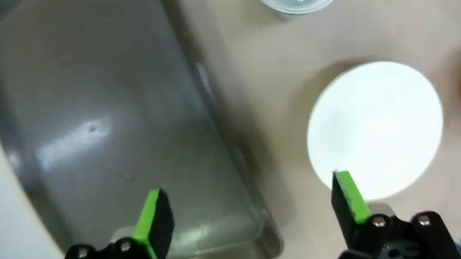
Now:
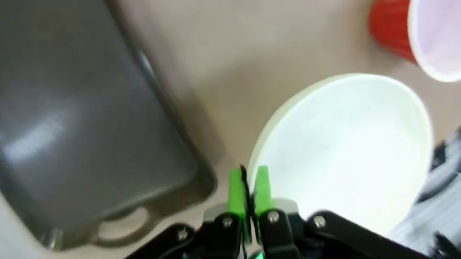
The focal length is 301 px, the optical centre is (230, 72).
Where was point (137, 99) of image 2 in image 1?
[207, 153]
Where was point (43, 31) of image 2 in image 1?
[106, 68]
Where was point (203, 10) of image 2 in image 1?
[291, 64]
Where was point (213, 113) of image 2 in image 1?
[288, 175]
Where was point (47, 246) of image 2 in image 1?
out of view
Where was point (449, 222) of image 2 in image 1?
out of view
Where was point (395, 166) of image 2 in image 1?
out of view
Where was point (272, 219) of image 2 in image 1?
on the gripper
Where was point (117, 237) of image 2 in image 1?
out of view
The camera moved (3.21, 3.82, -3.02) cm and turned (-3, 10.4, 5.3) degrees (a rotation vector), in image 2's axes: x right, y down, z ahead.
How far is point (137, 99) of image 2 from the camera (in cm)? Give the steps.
In image 1: (207, 153)
Lens distortion: small
Without the rotation = (207, 153) rotated by (3, -10.4, -5.3) degrees = (158, 143)
Parallax in y = 143 - 99 = 44 px
Pixels from centre = 143 - 72 = 71 px
Depth = (focal length * move down - pixels from centre * move ahead) / parallax = (301 * 3.82 - 71 * (-3.02)) / 44 = (1149.82 - (-214.42)) / 44 = 1364.24 / 44 = 31.0 cm
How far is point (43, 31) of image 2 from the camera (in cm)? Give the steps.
In image 1: (106, 68)
Lens distortion: too large to triangulate
Depth by eye: about 27.2 cm
